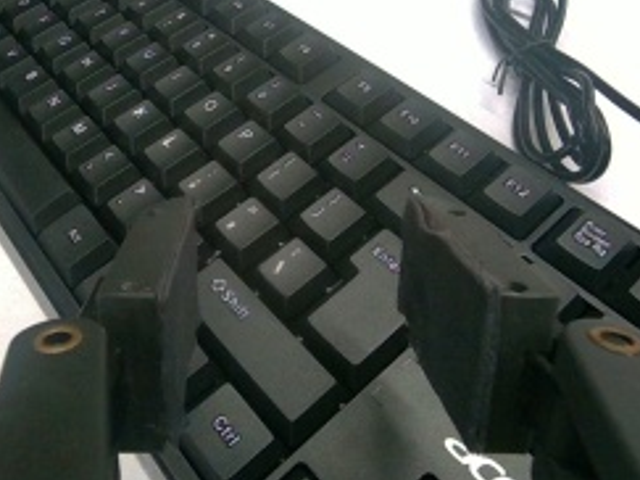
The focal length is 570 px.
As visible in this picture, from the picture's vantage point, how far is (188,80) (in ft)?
0.620

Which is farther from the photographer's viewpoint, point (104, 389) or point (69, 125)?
point (69, 125)

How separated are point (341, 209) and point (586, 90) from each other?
83 millimetres

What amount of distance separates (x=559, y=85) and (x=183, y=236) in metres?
0.152

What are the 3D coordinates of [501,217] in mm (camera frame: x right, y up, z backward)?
(48, 6, -159)

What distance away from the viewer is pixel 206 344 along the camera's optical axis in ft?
0.467

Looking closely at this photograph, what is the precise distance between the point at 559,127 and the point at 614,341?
138 mm

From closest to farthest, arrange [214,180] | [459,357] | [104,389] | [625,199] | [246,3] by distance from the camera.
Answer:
1. [104,389]
2. [459,357]
3. [214,180]
4. [625,199]
5. [246,3]

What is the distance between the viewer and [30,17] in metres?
0.216

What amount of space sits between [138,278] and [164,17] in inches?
6.64

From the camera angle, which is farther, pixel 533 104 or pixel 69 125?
pixel 533 104

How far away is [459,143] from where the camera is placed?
0.559 feet

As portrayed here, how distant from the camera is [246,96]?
0.603ft

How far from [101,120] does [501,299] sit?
15.5 cm

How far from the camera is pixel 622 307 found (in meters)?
0.145

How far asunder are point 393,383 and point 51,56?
0.550 feet

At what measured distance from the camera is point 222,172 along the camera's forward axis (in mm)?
167

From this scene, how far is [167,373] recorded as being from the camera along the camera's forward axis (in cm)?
7.8

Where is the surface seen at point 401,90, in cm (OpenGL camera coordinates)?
(2.6, 4.8, -18.7)

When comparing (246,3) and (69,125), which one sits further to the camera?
(246,3)

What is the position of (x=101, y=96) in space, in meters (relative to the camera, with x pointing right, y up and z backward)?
(-0.075, 0.049, -0.187)

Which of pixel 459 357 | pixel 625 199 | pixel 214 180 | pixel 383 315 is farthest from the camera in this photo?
pixel 625 199

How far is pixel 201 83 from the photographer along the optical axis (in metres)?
0.188
